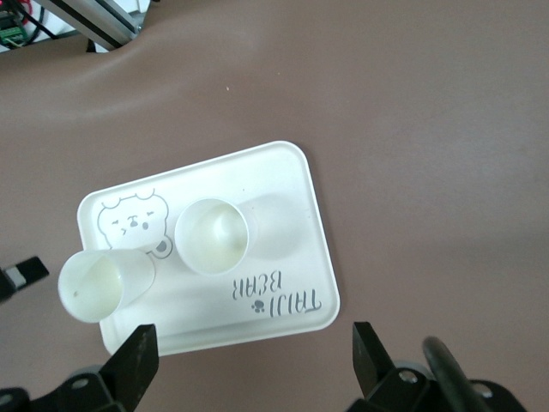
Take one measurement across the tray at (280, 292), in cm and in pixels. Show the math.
Physical span ≈ 22.4 cm
Edge pixels: (187, 166), (226, 344)
Span in pixels = √((226 − 187)² + (344 − 166)²) = 182 px
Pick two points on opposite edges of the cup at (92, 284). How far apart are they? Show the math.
Physical span ≈ 10.5 cm
Edge pixels: (61, 303), (144, 253)
Span in pixels = √((144 − 61)² + (303 − 253)²) = 97 px
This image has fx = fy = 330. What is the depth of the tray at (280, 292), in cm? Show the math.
Depth = focal length × physical span / span in pixels = 330 × 22.4 / 182 = 40.6 cm
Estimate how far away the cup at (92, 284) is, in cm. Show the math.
Depth = focal length × physical span / span in pixels = 330 × 10.5 / 97 = 35.7 cm
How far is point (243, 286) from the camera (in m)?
0.401
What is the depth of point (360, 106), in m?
0.378
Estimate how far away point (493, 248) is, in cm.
35.4
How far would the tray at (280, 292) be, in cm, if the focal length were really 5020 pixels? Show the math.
Depth = focal length × physical span / span in pixels = 5020 × 22.4 / 182 = 617.8 cm
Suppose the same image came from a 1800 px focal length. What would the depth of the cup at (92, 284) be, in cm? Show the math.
Depth = focal length × physical span / span in pixels = 1800 × 10.5 / 97 = 194.8 cm
